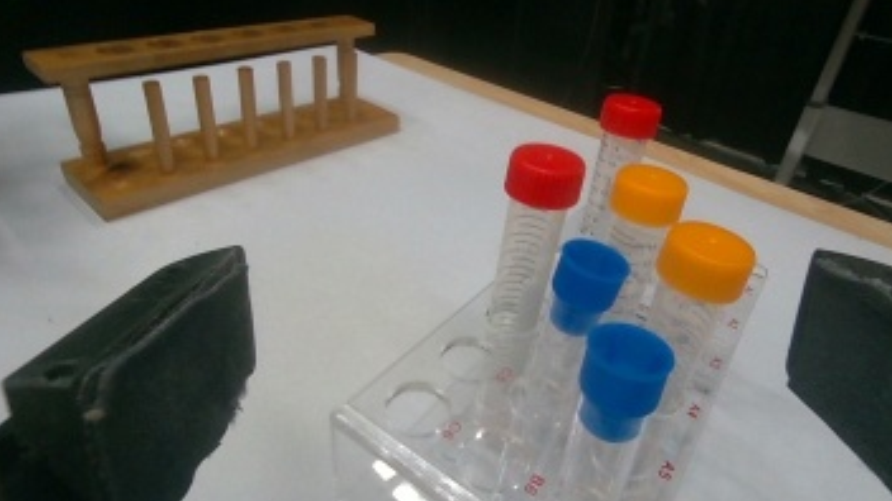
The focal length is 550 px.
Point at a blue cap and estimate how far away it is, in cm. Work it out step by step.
Pixel: (629, 358)
Endpoints: (596, 434), (640, 329)
Span in pixels = sqrt((640 - 596)**2 + (434 - 329)**2) = 114 px
Actual span ~ 2.2 cm
Depth = focal length * actual span / span in pixels = 550 * 2.2 / 114 = 10.6 cm
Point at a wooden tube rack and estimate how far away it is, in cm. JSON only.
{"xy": [133, 178], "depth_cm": 34.7}
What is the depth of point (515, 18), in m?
1.531
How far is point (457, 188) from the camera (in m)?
0.406
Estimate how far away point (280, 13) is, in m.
1.366
